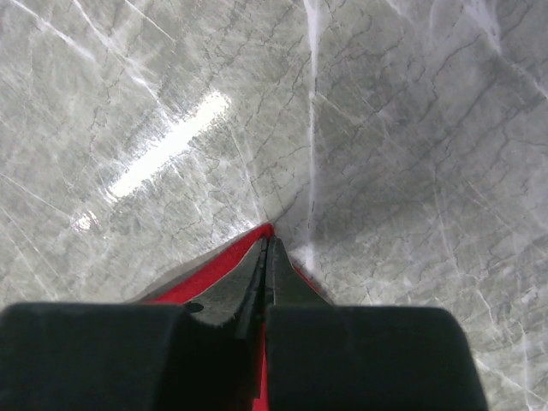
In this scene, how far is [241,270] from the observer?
0.104 metres

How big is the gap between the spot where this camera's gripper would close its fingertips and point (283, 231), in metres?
0.009

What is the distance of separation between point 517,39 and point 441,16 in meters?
0.025

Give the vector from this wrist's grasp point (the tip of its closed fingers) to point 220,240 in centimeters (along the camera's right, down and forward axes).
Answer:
(-2.2, -0.2, 0.4)

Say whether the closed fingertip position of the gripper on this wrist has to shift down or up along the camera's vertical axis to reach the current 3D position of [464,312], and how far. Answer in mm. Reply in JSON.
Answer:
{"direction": "down", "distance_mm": 33}

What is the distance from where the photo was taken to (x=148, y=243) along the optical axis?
159mm

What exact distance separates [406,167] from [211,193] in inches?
3.12

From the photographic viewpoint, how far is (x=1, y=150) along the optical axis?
0.145 m

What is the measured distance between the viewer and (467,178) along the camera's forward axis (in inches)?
5.03

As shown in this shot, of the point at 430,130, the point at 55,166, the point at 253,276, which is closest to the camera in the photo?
the point at 253,276

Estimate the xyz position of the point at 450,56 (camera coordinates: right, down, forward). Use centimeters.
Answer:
(5.6, -4.8, 11.0)

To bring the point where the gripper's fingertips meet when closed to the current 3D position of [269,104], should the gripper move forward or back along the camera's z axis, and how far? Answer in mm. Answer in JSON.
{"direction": "back", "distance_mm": 26}

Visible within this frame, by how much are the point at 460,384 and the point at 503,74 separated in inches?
4.56

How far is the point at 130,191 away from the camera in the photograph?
0.147 meters

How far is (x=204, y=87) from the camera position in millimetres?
123

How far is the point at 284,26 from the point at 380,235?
89mm

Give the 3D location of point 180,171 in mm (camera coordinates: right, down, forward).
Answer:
(-42, -13, 140)

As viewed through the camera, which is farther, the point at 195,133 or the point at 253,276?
the point at 195,133

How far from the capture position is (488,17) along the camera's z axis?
0.341ft

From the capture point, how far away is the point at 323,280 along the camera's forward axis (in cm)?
15.8

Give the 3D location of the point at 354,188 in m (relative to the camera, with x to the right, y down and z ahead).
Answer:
(0.029, -0.006, 0.135)

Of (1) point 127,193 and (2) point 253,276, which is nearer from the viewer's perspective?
(2) point 253,276

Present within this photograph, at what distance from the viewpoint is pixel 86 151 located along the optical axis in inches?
5.53

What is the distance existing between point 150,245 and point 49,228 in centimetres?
5.1

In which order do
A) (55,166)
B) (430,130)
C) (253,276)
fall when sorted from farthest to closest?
(55,166)
(430,130)
(253,276)

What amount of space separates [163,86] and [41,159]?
0.068 m
